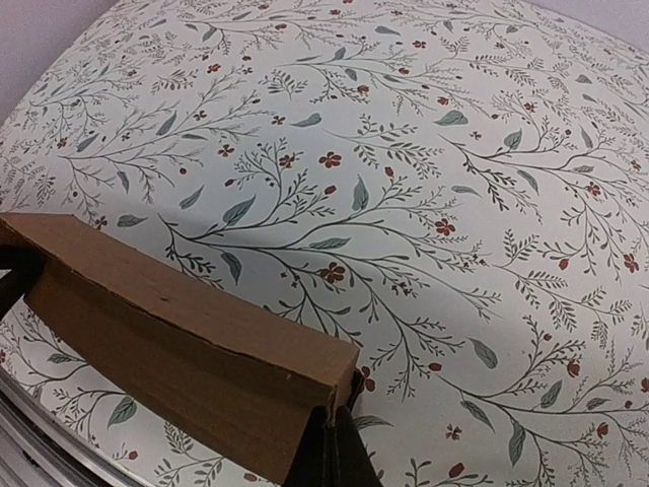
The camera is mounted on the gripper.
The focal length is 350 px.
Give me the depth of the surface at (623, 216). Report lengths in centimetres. around 23.5 centimetres
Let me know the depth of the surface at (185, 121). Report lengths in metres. around 0.311 metres
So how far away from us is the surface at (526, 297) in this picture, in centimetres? around 21.6 centimetres
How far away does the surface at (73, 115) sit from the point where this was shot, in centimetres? around 34.5 centimetres
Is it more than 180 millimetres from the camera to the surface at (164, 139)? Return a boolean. true
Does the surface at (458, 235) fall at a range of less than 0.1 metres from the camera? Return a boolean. false
